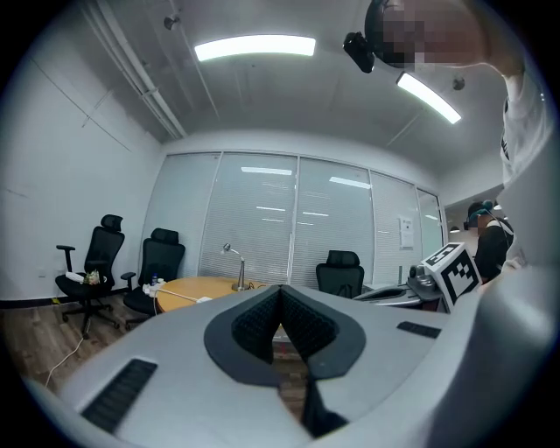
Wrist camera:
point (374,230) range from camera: 1.5 metres.
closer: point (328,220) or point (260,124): Point (328,220).
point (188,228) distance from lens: 1.5 metres.
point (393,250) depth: 1.5 metres.
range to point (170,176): 1.6 metres.
